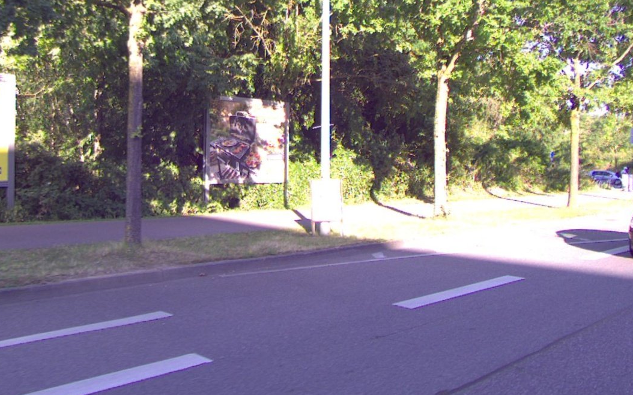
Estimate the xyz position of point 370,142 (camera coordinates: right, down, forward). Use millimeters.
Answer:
(2050, -2075, 24236)

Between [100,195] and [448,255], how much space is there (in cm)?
975

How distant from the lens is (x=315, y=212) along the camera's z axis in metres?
13.2

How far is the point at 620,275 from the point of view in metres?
9.47

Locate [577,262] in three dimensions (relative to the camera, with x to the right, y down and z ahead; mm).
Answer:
(4157, 1003, 10748)

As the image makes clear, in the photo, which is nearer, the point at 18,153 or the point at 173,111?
the point at 18,153

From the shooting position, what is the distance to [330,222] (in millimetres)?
13212

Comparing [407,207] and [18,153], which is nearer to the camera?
[18,153]

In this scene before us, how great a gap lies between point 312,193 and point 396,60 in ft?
33.0

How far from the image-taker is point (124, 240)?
922 centimetres

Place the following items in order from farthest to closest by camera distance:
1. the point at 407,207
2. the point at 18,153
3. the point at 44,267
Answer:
the point at 407,207 → the point at 18,153 → the point at 44,267

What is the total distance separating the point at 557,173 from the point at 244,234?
3282cm

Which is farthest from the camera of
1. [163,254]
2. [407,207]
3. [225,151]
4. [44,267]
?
[407,207]

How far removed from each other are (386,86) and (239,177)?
24.3 ft

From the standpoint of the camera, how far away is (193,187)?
62.2ft

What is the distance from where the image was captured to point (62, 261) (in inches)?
313

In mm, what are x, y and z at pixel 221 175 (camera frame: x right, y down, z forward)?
(-3137, -693, 19553)

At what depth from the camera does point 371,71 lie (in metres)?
23.8

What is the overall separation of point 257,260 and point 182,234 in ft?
9.53

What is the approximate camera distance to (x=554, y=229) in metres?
16.3

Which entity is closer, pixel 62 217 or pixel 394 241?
pixel 394 241

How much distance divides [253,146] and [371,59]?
22.8ft

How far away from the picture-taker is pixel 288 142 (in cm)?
2500
